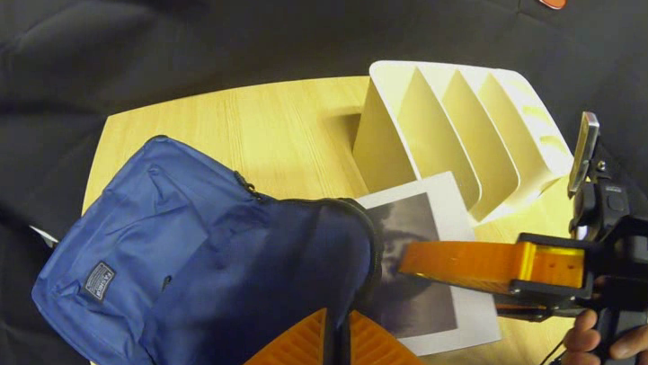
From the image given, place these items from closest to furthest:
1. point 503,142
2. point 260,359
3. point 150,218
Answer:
point 260,359, point 150,218, point 503,142

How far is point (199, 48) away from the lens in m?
0.430

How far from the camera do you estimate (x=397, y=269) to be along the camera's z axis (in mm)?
173

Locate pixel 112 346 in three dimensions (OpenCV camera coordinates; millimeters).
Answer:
(-217, 183, 185)

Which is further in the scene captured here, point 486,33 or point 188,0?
point 486,33

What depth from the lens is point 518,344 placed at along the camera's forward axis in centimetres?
32.2

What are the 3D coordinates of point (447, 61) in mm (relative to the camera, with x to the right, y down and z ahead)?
(299, -343, 607)

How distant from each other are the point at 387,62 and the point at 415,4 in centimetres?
20.9

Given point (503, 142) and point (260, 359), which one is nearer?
point (260, 359)

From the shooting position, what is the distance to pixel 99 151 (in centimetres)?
45.4

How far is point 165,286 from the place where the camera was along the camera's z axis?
257 millimetres

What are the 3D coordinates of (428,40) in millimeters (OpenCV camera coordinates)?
(226, -358, 535)

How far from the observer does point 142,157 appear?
319 mm

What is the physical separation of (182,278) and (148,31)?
435 mm

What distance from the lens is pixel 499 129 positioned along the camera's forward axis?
43.1 cm

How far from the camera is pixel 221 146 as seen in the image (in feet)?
1.634

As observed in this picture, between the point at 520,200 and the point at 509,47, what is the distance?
48.0 cm

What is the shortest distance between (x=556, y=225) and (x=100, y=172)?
0.933 metres

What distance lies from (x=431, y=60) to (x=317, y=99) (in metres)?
0.299

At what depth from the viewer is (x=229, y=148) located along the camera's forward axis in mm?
496

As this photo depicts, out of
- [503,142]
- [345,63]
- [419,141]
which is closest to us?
[503,142]

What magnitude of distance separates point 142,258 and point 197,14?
415 mm

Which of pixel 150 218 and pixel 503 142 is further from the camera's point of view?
pixel 503 142
